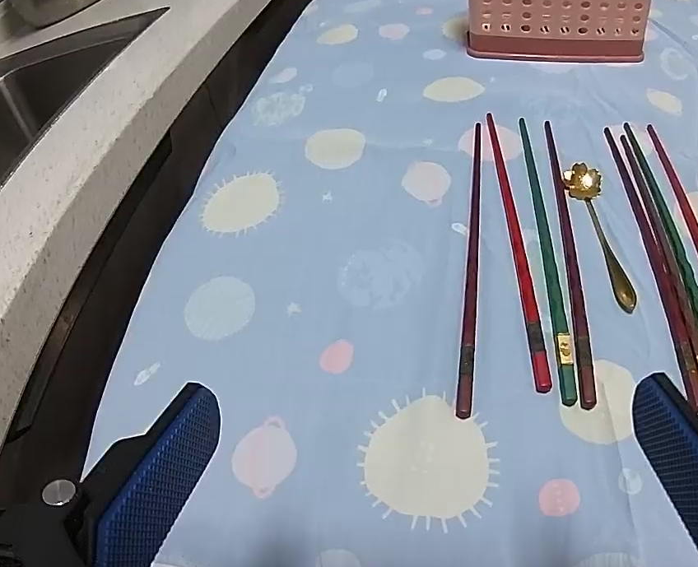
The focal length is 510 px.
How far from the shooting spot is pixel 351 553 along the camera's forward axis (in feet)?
0.69

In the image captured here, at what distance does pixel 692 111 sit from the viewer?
0.35 m

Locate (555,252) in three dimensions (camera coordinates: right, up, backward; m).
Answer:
(0.125, 0.018, -0.291)

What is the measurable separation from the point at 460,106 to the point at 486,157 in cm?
7.1

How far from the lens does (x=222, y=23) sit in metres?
0.49

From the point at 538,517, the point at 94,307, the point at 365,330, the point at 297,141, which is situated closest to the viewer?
the point at 538,517

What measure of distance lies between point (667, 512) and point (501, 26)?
0.42 meters

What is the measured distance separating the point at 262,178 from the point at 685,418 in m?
0.35

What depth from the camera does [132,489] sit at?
78 millimetres

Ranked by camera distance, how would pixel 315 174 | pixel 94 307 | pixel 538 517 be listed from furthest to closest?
pixel 315 174 → pixel 94 307 → pixel 538 517

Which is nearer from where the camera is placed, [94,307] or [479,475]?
[479,475]

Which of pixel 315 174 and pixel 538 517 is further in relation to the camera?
pixel 315 174

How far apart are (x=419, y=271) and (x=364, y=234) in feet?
0.16

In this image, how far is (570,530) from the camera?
0.634 ft

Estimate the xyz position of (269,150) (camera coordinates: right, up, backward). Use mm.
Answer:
(-67, 109, -406)

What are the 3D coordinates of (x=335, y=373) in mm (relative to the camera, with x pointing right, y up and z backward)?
(-8, -48, -271)

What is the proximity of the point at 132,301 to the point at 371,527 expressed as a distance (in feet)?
0.84

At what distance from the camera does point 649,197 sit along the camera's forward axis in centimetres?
29.9

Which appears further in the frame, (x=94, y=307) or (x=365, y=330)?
(x=94, y=307)

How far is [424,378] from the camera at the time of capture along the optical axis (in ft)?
0.85

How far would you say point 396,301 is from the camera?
291mm

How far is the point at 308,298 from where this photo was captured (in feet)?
1.00

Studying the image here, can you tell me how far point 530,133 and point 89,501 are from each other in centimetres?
37.7
